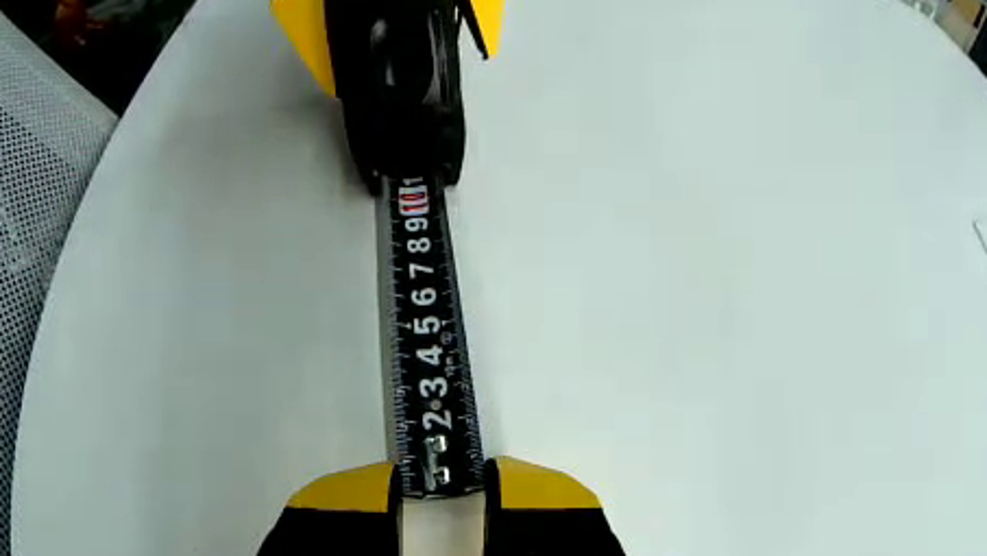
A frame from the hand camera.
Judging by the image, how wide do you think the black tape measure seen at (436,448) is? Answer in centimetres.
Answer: 2.2 cm
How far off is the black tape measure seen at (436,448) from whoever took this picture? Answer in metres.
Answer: 0.117 m
